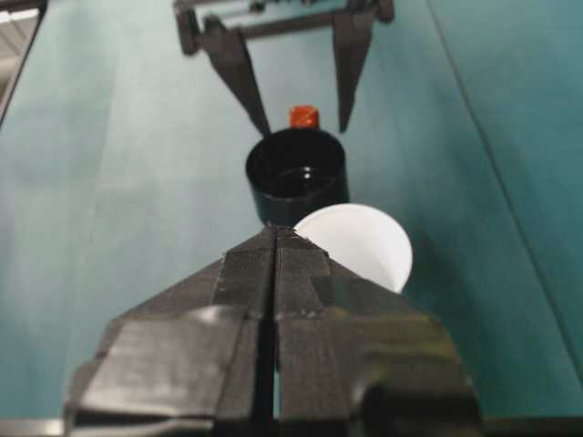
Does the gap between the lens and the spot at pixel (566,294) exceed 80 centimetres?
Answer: nope
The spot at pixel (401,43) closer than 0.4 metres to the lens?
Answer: nope
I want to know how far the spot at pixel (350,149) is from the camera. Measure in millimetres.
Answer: 488 millimetres
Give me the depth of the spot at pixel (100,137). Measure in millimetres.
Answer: 545 millimetres
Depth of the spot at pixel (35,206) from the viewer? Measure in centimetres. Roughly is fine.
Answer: 50 centimetres
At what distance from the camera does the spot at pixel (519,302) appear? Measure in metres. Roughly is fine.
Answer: 0.38 metres
